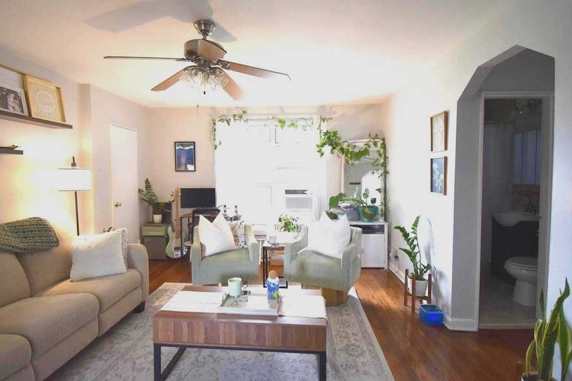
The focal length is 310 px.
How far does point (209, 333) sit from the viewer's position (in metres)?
2.08

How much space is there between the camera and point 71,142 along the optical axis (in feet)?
11.5

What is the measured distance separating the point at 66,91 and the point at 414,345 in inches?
170

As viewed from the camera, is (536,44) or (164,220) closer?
(536,44)

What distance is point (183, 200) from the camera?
488 cm

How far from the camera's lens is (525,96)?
2.76 m

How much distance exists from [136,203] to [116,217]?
1.89 feet

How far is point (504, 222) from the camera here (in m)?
3.93

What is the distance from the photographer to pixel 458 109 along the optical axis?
2.71 metres

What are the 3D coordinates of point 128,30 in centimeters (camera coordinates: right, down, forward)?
(-117, -119, 229)

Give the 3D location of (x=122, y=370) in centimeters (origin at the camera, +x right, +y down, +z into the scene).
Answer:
(-118, 130, 222)

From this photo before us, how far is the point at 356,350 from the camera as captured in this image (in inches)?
99.3

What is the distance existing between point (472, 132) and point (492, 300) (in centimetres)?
190

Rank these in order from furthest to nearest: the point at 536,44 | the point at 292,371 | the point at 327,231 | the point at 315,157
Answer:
the point at 315,157 > the point at 327,231 > the point at 292,371 > the point at 536,44

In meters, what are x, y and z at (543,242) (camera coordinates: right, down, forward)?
(2.27, 0.46, 2.90)

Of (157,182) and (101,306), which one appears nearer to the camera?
(101,306)

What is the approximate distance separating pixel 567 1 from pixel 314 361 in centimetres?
265

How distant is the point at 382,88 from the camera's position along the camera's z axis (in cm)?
415

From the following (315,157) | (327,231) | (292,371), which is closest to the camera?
(292,371)

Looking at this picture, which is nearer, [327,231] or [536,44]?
[536,44]

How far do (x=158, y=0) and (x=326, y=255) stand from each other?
8.96 ft

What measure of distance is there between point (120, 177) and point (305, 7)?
3524mm

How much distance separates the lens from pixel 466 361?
240cm
